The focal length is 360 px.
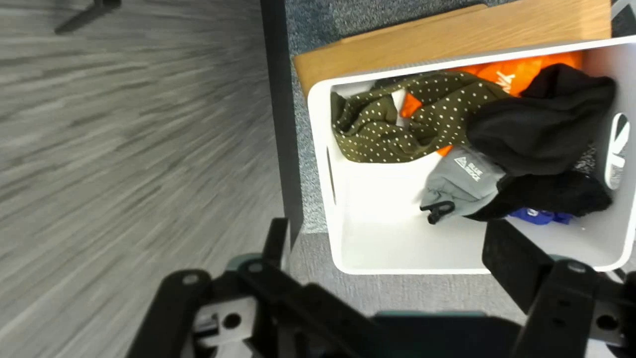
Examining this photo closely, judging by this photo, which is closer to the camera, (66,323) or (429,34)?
(66,323)

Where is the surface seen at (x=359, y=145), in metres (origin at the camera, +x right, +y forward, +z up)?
(0.064, 0.578, 0.056)

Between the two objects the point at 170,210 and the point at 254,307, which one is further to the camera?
the point at 170,210

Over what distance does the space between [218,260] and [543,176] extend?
59.0 cm

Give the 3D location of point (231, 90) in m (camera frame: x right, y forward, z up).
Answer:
(-0.189, 0.785, 0.196)

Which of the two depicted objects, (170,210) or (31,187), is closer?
(31,187)

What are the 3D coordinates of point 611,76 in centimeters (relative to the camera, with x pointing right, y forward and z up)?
(35.4, 44.3, 12.7)

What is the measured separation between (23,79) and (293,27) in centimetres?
101.3

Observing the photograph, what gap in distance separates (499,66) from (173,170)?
49.2 centimetres

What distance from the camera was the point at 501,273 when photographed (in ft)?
0.478

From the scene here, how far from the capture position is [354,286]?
1874 mm

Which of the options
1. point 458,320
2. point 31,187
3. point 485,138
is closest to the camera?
point 458,320

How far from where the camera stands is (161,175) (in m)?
0.540

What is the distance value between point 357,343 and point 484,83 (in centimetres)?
47.8

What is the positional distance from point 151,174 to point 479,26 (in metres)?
0.513

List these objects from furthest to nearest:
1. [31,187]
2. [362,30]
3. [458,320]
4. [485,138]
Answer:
[362,30]
[485,138]
[31,187]
[458,320]

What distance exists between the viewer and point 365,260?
595 mm

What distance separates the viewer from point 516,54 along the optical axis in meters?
0.394

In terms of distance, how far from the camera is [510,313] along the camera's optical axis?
1813mm

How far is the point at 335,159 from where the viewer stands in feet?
1.946

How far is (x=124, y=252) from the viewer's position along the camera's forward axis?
470 millimetres

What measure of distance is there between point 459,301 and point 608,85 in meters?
1.609

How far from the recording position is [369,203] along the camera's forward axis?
0.677 metres
